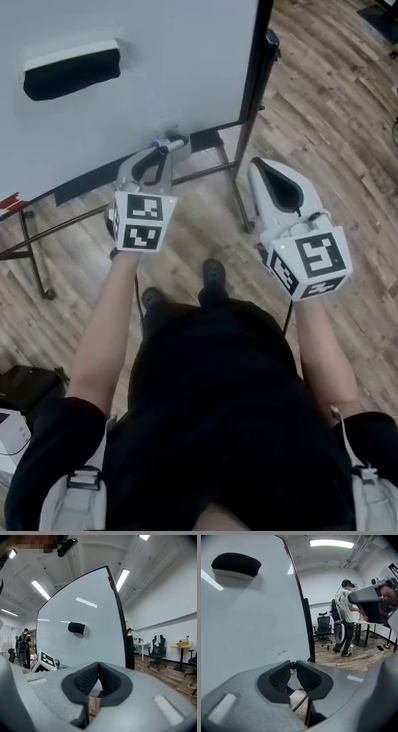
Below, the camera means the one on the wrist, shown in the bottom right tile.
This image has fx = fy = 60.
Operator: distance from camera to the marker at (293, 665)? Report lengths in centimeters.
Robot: Maybe 9.8 cm.
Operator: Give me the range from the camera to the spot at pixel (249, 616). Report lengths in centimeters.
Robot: Around 9.9 cm.
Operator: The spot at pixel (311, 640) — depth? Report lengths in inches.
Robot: It's 12.4 in away.
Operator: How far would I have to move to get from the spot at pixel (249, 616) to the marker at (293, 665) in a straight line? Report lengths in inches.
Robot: It comes to 5.5 in.
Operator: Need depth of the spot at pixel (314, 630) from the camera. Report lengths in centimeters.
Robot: Estimated at 225.7 cm.
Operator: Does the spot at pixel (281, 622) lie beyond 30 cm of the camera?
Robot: no
